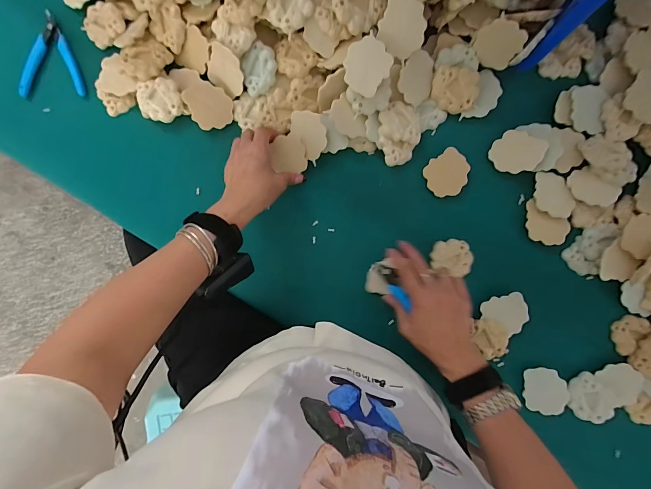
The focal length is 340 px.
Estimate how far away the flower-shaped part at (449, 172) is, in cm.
47.1
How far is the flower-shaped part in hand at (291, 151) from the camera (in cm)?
46.7
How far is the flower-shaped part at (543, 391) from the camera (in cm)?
46.2
